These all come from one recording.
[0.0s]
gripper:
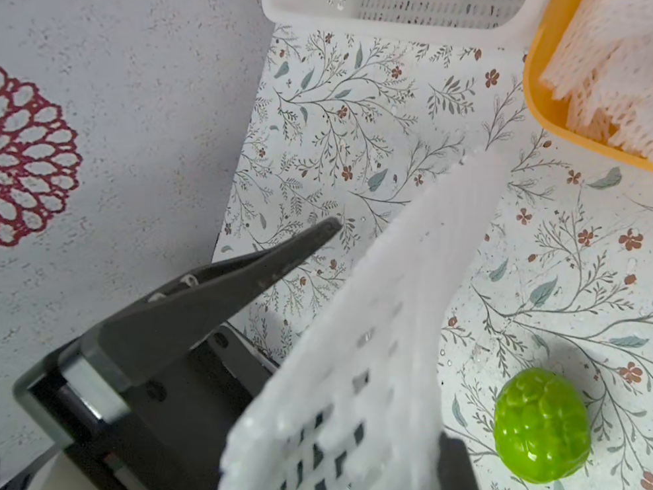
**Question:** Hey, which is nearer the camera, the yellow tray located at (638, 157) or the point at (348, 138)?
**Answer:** The yellow tray located at (638, 157)

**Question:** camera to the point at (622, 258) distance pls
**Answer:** 31.3 centimetres

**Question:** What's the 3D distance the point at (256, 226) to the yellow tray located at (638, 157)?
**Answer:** 52.0 centimetres

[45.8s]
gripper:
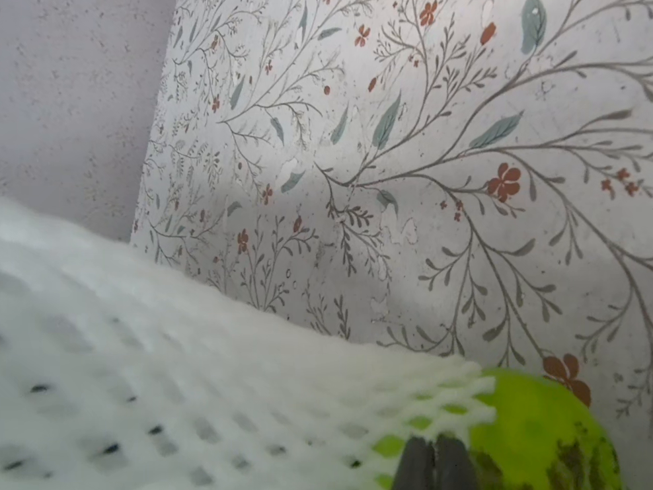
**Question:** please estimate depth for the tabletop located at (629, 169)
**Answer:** 12.8 centimetres

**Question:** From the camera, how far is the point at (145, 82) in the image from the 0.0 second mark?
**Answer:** 69.2 centimetres

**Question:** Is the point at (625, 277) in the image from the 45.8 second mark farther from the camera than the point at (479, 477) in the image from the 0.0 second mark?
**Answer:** No

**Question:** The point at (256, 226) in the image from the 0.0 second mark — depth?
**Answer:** 67.9 centimetres

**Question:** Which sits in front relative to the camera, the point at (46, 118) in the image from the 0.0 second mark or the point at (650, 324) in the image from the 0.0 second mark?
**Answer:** The point at (650, 324) in the image from the 0.0 second mark

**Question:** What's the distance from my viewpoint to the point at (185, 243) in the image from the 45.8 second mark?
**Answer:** 49.1 centimetres

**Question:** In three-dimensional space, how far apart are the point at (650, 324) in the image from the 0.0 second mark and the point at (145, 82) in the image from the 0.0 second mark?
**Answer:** 68.6 centimetres

